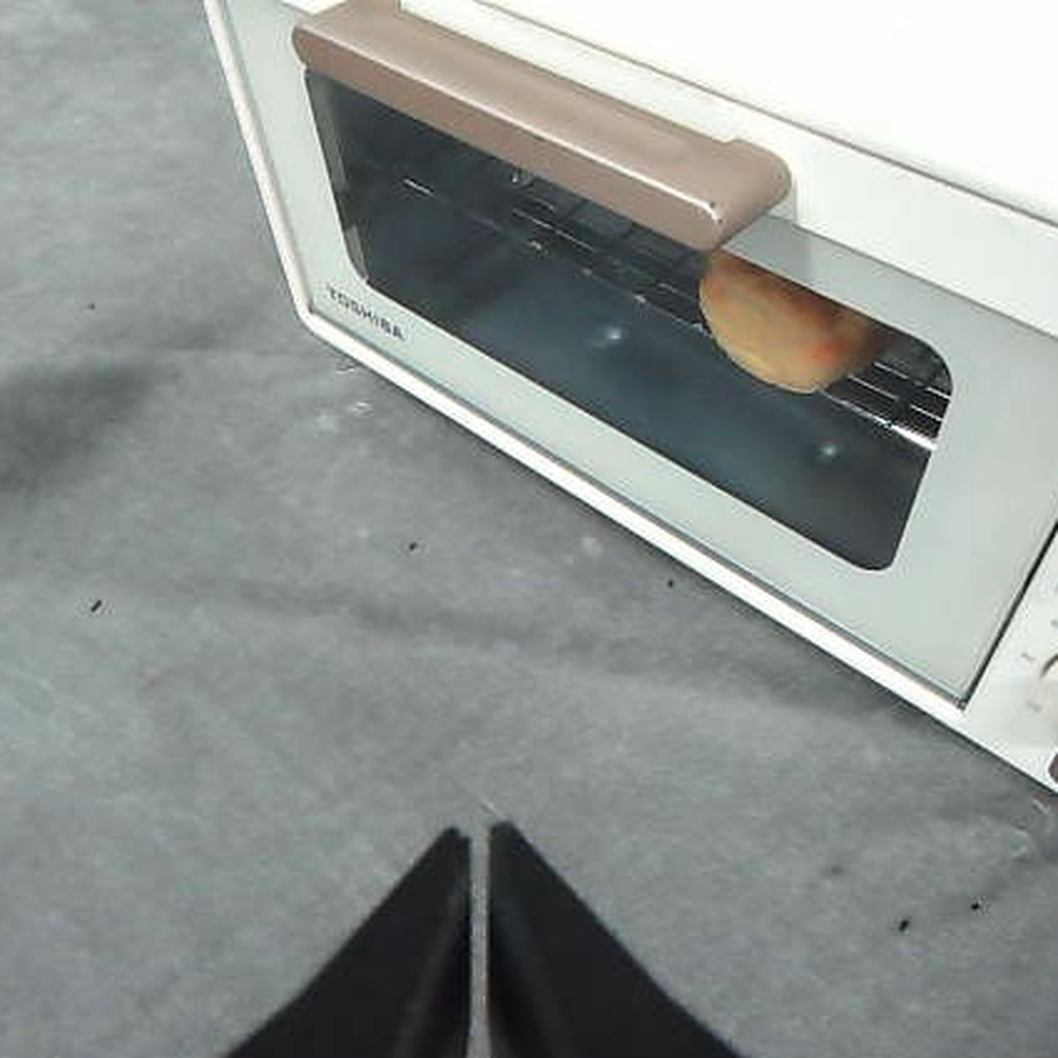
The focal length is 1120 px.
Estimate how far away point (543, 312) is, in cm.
47.5
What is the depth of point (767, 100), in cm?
24.3
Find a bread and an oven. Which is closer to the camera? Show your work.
Bread: pixel (780, 327), depth ~ 30.3 cm
Oven: pixel (1049, 322), depth ~ 22.9 cm
Comparison: 22.9 < 30.3
Closer: oven
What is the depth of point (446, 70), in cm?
28.7
